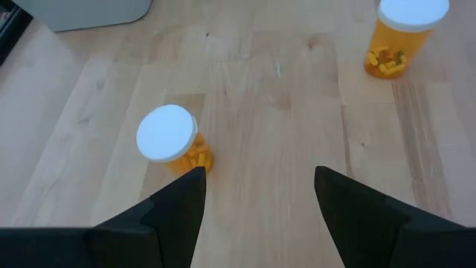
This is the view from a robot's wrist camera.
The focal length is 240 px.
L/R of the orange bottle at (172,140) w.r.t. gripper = Left
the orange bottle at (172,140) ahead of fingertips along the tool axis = 63 mm
